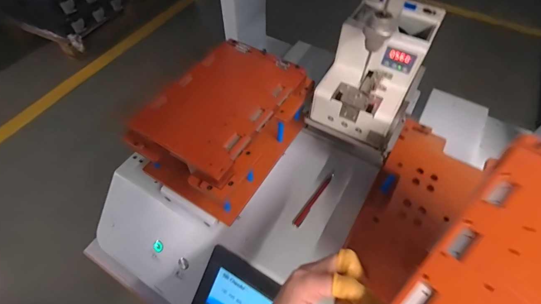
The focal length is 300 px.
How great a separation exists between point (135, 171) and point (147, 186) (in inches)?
1.58

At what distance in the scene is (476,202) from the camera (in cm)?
25.0

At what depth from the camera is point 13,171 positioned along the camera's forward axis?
1.457m

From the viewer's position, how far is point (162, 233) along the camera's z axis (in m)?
0.557

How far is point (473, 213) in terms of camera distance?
0.245 m

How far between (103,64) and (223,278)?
1876 millimetres

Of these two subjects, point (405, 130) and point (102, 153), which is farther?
point (102, 153)

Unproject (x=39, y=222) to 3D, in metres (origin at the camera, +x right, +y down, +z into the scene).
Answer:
(-1.160, 0.356, 1.491)

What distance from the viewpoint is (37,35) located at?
6.355 ft

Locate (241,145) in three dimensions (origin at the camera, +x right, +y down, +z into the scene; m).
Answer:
(-0.041, -0.009, 0.412)

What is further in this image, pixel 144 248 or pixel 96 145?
pixel 96 145

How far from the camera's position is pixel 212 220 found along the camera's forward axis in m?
0.505

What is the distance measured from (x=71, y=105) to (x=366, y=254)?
185.0 cm

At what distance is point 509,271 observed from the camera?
222 mm

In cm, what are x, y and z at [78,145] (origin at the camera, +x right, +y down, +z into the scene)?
(-107.3, -3.7, 164.5)

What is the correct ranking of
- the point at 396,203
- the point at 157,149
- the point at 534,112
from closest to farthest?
the point at 396,203 < the point at 157,149 < the point at 534,112

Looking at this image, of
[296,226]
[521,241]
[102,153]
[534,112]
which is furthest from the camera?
[102,153]

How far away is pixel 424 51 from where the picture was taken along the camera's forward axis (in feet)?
1.379

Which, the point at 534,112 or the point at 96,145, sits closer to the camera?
the point at 534,112

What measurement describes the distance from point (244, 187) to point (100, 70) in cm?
175.9

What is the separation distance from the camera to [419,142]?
46.1cm

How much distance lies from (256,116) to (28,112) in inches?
68.02

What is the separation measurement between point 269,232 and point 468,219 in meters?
0.326
